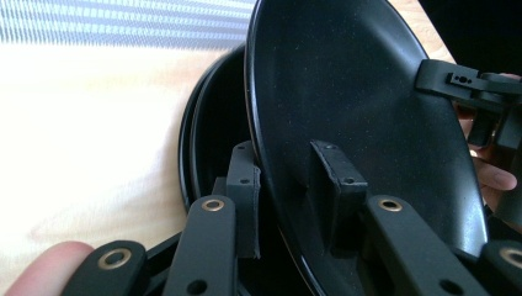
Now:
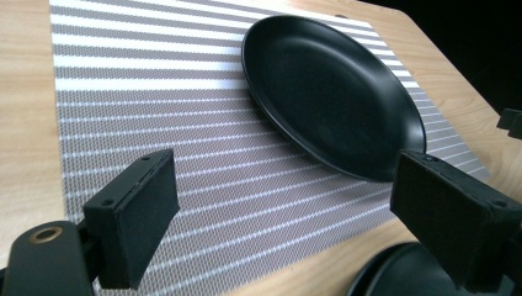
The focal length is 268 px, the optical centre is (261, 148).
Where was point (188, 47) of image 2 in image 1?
out of view
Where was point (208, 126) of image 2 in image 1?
out of view
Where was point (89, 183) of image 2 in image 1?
out of view
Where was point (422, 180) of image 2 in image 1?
on the gripper
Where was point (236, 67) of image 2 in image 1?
out of view
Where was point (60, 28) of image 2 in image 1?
out of view
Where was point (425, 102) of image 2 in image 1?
out of view
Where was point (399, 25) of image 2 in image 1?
out of view
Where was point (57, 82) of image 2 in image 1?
out of view
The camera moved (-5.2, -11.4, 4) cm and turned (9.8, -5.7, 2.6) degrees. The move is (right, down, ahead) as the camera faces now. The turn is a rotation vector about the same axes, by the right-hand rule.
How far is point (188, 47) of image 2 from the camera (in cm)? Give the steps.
Same point in image 1: out of view, so can't triangulate
Depth by eye ≈ 24.7 cm
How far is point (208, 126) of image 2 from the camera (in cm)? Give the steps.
Same point in image 1: out of view, so can't triangulate
Depth by eye ≈ 20.9 cm
